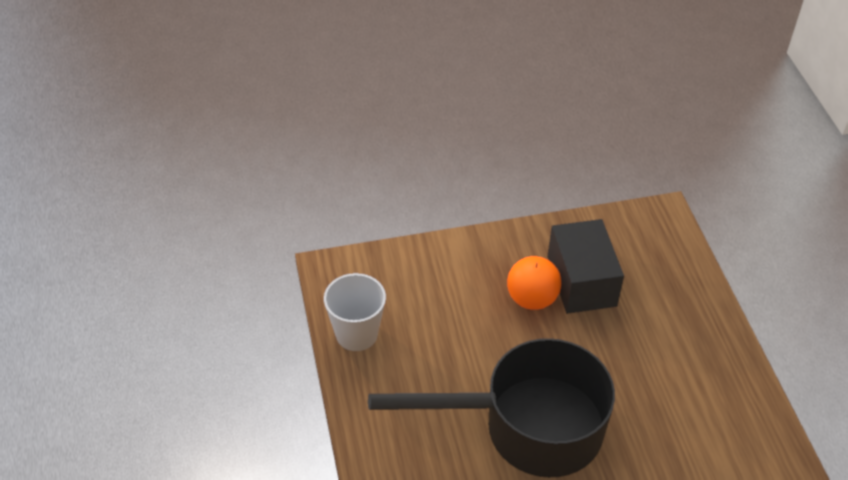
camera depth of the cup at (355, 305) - 1.7 m
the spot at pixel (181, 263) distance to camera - 2.6 m
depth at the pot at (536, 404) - 1.6 m
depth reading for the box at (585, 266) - 1.7 m
